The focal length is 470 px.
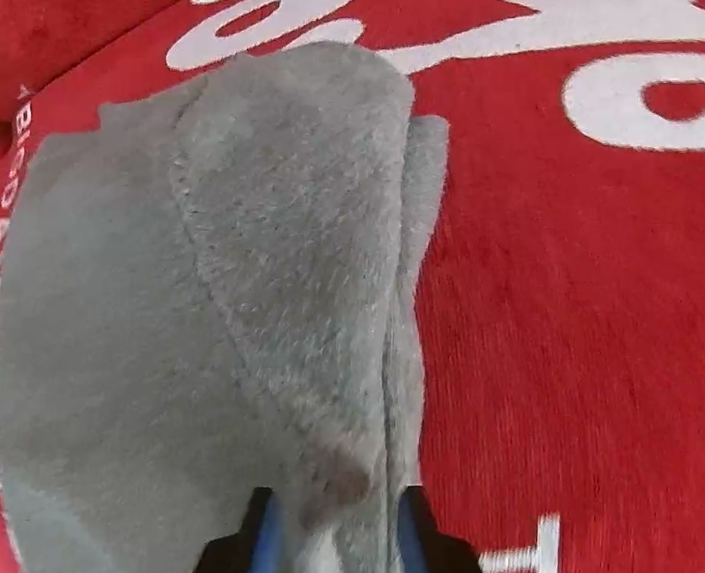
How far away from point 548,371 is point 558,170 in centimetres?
8.0

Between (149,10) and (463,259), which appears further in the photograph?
(149,10)

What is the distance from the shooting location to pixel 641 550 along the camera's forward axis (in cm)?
12.6

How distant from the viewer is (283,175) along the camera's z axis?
13.9cm

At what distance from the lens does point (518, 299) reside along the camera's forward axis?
0.540 feet

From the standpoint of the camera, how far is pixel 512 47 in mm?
194

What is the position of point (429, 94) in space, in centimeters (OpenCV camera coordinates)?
(3.5, -8.9, 20.0)

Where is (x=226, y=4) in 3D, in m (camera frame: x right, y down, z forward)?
(-0.083, -0.203, 0.276)

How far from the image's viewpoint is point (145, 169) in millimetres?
157

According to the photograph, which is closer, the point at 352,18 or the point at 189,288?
the point at 189,288

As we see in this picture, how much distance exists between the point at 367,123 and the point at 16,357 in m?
0.181

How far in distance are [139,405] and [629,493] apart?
18.0cm

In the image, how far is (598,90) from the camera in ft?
0.576

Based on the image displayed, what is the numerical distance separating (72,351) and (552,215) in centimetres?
19.5

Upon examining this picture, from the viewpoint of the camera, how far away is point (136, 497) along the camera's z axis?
14.6 centimetres

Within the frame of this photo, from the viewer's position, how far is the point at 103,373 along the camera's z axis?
15.6cm

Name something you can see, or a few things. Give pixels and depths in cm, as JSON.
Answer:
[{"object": "garment", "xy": [211, 293], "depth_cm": 14.2}]

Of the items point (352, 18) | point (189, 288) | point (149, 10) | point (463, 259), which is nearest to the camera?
point (189, 288)
